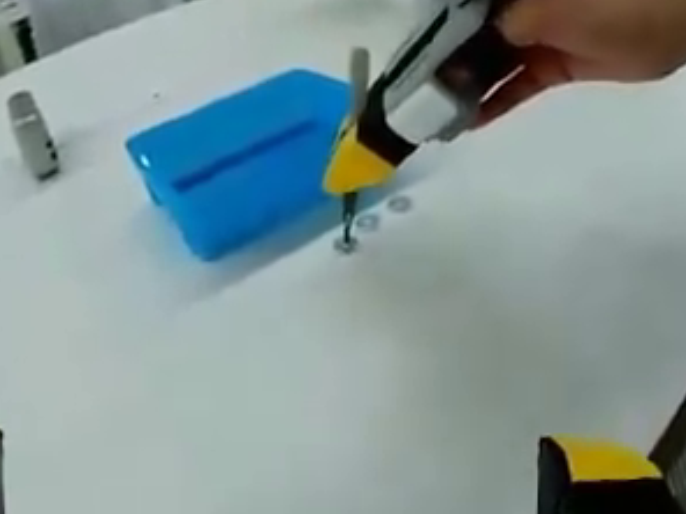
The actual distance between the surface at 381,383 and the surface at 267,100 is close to 26.7 centimetres.
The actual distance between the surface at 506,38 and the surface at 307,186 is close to 17.5 centimetres.
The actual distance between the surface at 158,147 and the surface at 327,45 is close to 33.9 centimetres.
